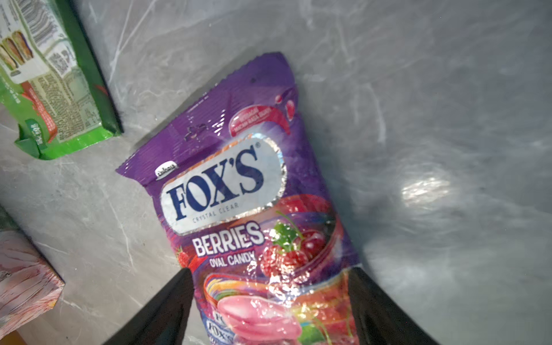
**Left or right: where is the green packet at pixel 54,96 relative to the jaws?**
Left.

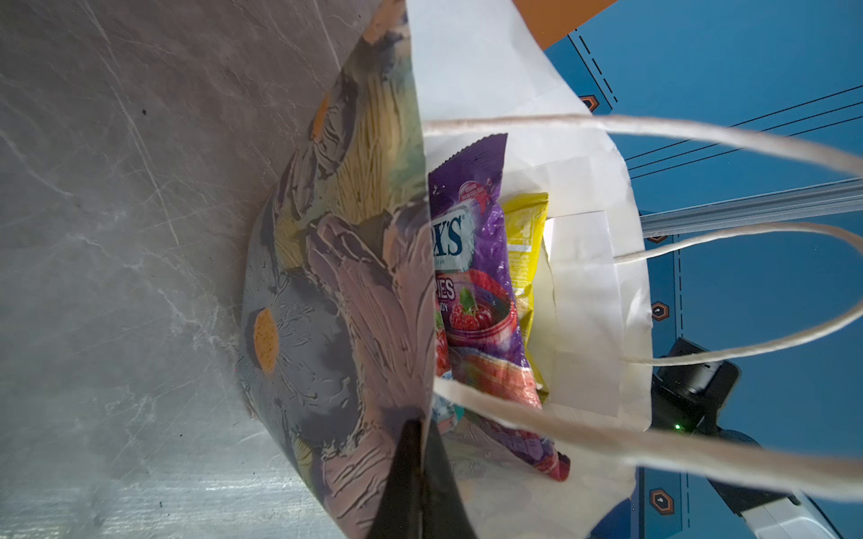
**Left or right: where is the yellow packet at pixel 526,208 relative to the jaws?**
Right.

